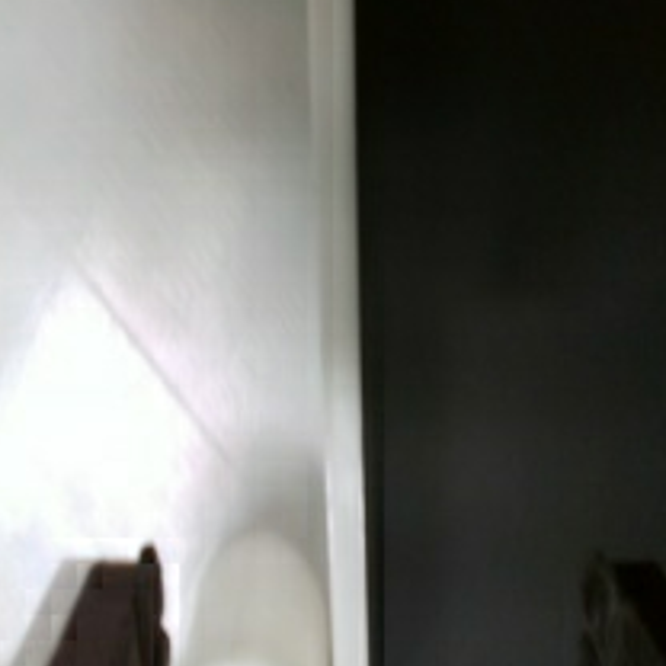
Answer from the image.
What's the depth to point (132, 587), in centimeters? That's 7.5 centimeters.
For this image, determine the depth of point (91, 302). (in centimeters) Close to 11.2 centimeters.
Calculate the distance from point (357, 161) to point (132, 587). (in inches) Close to 2.4 inches.
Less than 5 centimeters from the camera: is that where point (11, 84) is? nope
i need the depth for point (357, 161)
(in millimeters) The depth is 105 millimeters.
